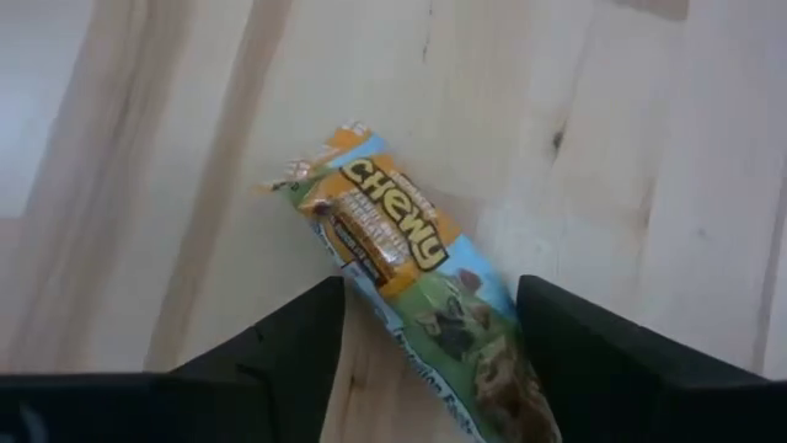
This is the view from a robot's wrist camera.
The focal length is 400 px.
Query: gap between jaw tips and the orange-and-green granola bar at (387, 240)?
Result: 2.3 cm
